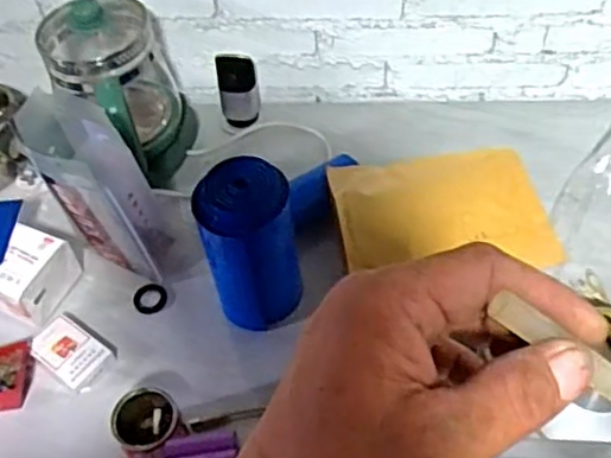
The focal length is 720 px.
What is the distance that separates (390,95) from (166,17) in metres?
0.328

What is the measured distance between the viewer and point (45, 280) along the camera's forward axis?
81.9 cm

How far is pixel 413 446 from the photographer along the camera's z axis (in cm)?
21.7

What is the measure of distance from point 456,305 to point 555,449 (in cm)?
14.5

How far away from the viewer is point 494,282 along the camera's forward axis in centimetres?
25.2

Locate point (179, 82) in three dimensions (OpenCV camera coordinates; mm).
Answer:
(-179, -209, 1025)

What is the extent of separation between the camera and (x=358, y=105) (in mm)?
1040

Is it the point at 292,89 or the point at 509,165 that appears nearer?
the point at 509,165

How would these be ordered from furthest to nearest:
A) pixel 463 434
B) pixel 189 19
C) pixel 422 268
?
pixel 189 19 → pixel 422 268 → pixel 463 434

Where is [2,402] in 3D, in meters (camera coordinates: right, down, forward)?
(-0.327, 0.188, 0.779)

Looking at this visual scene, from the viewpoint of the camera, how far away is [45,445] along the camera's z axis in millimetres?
766

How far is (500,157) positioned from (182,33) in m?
0.455

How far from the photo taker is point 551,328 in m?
0.252

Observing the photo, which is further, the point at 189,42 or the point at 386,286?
the point at 189,42

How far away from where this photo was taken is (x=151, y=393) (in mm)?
740

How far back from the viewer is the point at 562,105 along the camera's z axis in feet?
3.323

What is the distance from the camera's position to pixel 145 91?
3.154ft

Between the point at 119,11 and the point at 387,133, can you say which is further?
the point at 387,133

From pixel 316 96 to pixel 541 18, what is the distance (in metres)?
0.316

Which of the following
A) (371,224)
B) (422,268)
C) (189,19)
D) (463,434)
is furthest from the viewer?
(189,19)

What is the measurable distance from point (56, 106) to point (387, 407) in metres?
0.669

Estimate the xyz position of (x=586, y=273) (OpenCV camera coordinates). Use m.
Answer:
(0.320, 0.051, 0.827)

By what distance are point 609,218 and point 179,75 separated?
1.969 feet
